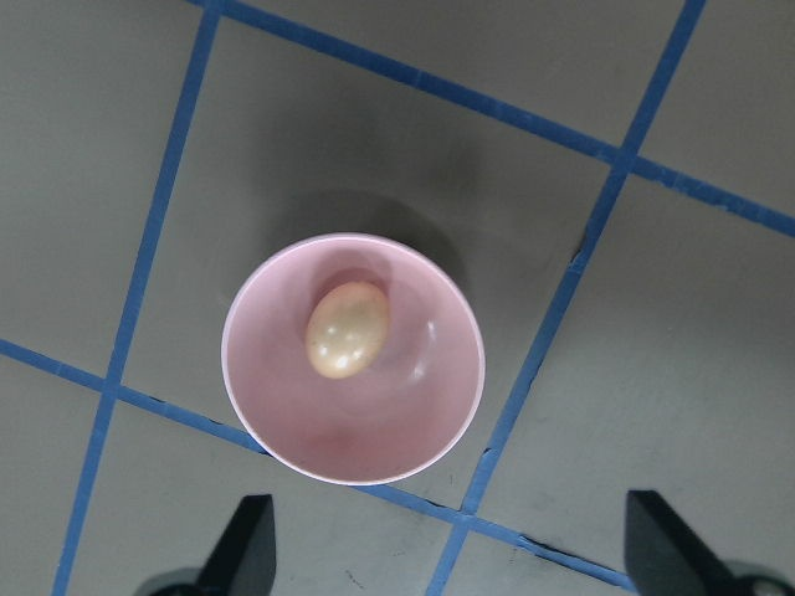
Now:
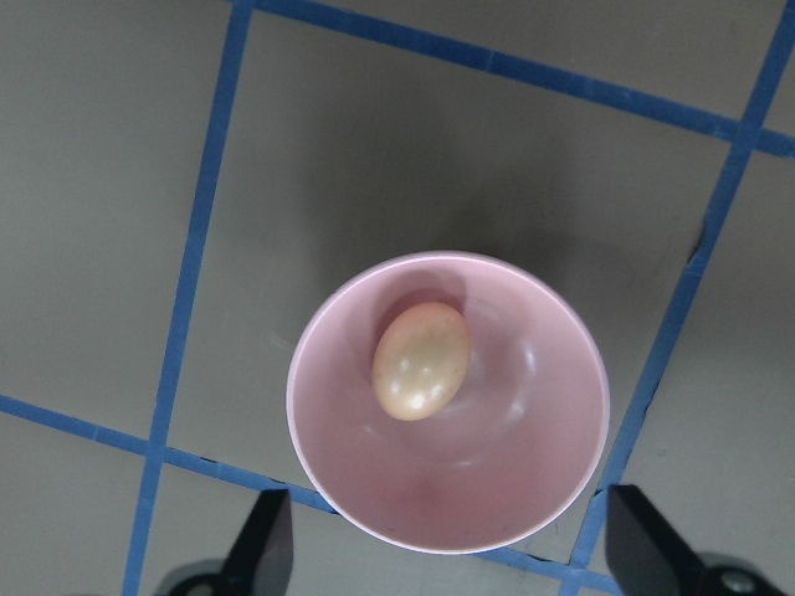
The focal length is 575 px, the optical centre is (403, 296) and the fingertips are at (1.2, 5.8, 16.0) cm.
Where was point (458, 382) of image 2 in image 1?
[377, 350]
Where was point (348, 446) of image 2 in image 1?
[277, 394]
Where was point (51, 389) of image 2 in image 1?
[22, 328]
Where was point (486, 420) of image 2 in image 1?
[394, 381]
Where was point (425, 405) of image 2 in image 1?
[348, 366]
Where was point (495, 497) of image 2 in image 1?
[393, 444]
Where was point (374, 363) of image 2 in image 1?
[308, 327]
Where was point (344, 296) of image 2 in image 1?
[279, 265]
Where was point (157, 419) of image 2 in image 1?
[114, 360]
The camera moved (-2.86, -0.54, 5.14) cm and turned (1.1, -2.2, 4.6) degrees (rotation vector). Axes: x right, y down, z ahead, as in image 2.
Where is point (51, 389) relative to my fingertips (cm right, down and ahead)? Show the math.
Same point in image 1: (22, 328)
Lens distortion: small
Corrected for the turn = (22, 328) rotated by (-1.1, 2.2, -4.6) degrees = (56, 367)
Disparity in y = 367 - 389 = -22 px
Pixels from centre = 367 - 296 = 71 px
Depth = (focal length × move down - pixels from centre × move ahead) / disparity = (575 × (-0.54) - 71 × 5.14) / (-22) = (-310.5 - 364.94) / (-22) = -675.44 / (-22) = 30.7 cm
Right of the camera = (x - centre x) × depth / focal length = (51 - 403) × 30.7 / 575 = -18.8 cm
Down from the camera = (y - centre y) × depth / focal length = (389 - 296) × 30.7 / 575 = 5.0 cm
From the fingertips = (right, down, depth) - fingertips = (-18.8, 5.0, 30.7) - (1.2, 5.8, 16.0) = (-20.0, -0.8, 14.7) cm
Between the fingers? no
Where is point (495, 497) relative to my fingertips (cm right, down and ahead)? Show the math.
Same point in image 1: (393, 444)
Lens distortion: small
Corrected for the turn = (393, 444) rotated by (-1.1, 2.2, -4.6) degrees = (427, 455)
Disparity in x = 427 - 495 = -68 px
Pixels from centre = 427 - 403 = 24 px
Depth = (focal length × move right - pixels from centre × move ahead) / disparity = (575 × (-2.86) - 24 × 5.14) / (-68) = (-1644.5 - 123.36) / (-68) = -1767.86 / (-68) = 26.0 cm
Right of the camera = (x - centre x) × depth / focal length = (495 - 403) × 26.0 / 575 = 4.2 cm
Down from the camera = (y - centre y) × depth / focal length = (497 - 296) × 26.0 / 575 = 9.1 cm
From the fingertips = (right, down, depth) - fingertips = (4.2, 9.1, 26.0) - (1.2, 5.8, 16.0) = (3.0, 3.3, 10.0) cm
Between the fingers? no
